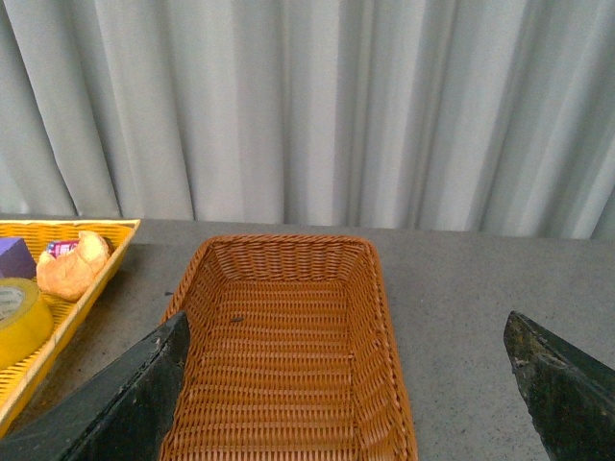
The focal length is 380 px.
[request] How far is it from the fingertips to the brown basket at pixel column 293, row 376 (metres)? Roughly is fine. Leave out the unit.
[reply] 0.33
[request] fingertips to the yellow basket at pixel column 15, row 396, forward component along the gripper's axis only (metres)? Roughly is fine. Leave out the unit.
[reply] 0.14
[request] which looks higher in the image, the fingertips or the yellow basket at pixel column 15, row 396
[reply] the fingertips
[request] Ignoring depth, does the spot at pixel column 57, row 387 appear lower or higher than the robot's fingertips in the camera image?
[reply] lower
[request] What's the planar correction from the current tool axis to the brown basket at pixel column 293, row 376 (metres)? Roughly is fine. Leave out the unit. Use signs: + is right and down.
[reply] (-0.02, 0.26)
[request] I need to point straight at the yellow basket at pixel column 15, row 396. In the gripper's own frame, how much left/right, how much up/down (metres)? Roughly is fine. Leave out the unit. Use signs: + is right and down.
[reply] (-0.26, 0.22)
